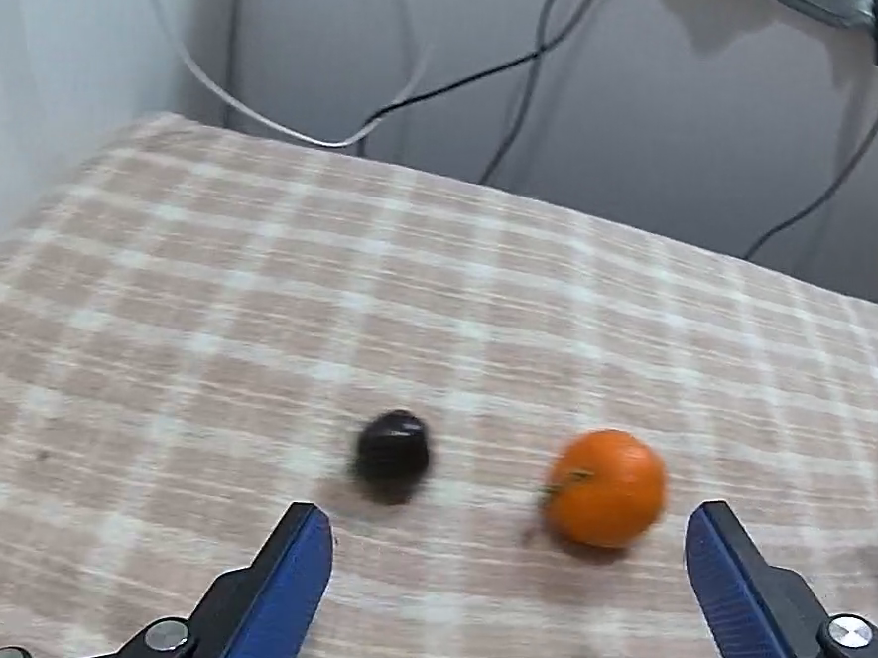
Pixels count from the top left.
Q1. From the camera's view, to catch the dark fruit at (393, 455) before it topples sideways into the small mandarin at (606, 487), put the support on its right or left side?
A1. right

Q2. Suppose an object were set at the exact midpoint of the dark fruit at (393, 455) and the small mandarin at (606, 487). Would it show up right of the dark fruit at (393, 455) in the image?
A2. yes

